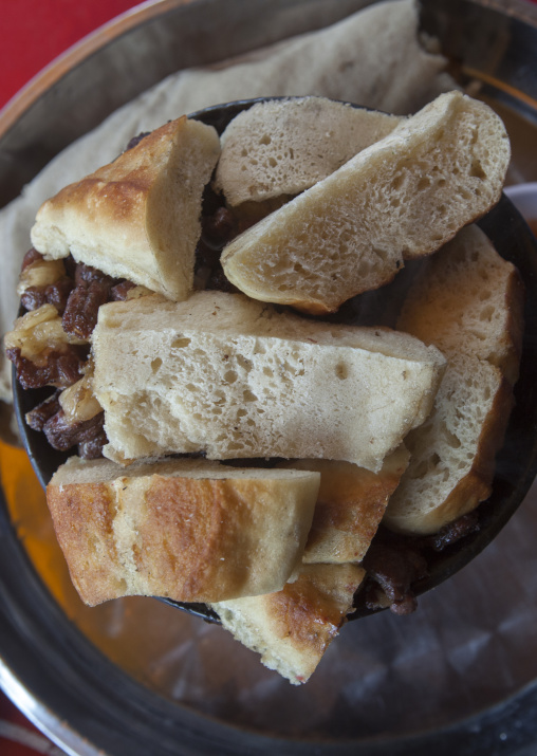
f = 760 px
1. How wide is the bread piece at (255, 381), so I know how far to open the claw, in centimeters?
Roughly 4.7 cm.
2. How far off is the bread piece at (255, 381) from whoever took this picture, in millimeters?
Roughly 237 mm.
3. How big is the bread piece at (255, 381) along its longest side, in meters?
Roughly 0.105 m.
